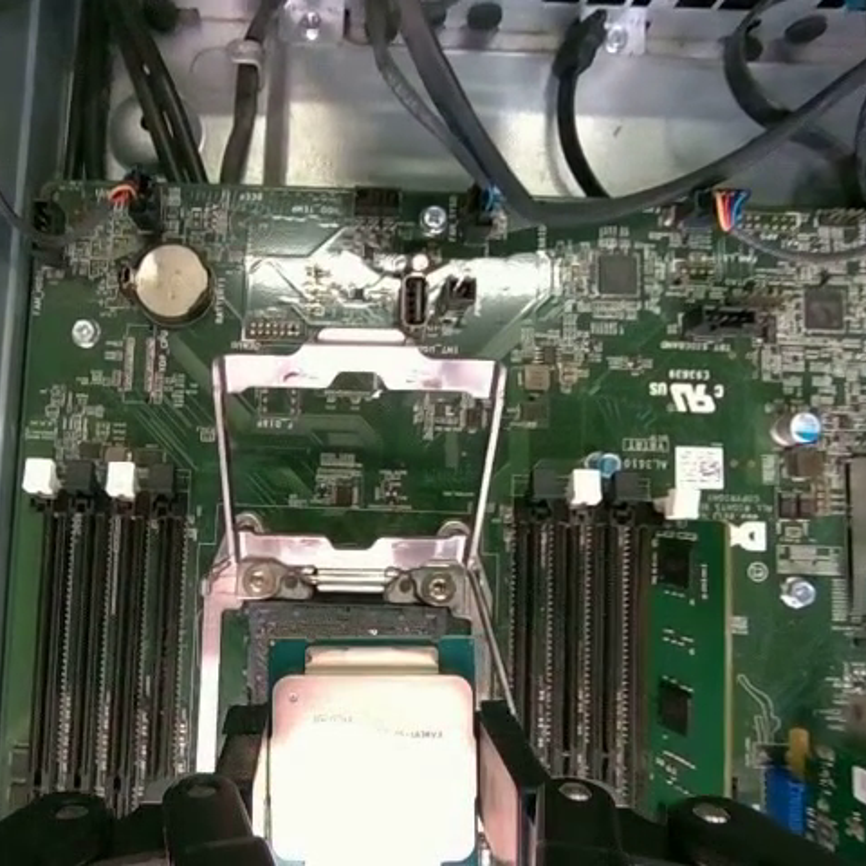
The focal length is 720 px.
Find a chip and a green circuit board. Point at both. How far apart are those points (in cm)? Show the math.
Chip: at (672, 695), depth ~ 17.1 cm
Green circuit board: at (589, 314), depth ~ 19.7 cm
Offset in the image plane ~ 9.7 cm
Depth offset = 19.7 - 17.1 = 2.6 cm
Total distance = sqrt(offset in the image plane**2 + depth offset**2) = sqrt(9.7**2 + 2.6**2) = 10.0 cm
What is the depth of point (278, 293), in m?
0.197
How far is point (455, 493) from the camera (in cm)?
19.2
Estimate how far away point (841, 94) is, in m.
0.183
